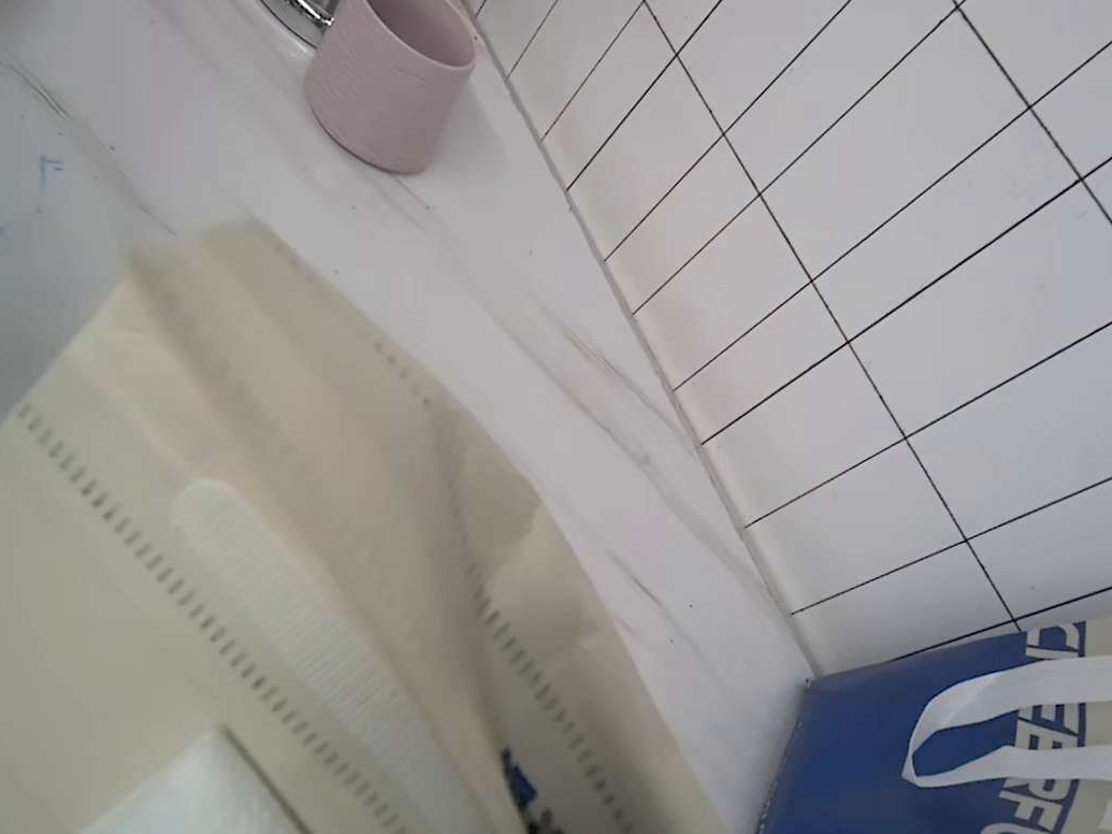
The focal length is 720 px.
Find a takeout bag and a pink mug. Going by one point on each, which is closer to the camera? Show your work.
Takeout bag: at (43, 652), depth ≈ 10.6 cm
Pink mug: at (387, 75), depth ≈ 46.8 cm
Comparison: 10.6 < 46.8
Closer to the camera: takeout bag
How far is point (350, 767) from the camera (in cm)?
9.9
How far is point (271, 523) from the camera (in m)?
0.10
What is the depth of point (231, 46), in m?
0.50
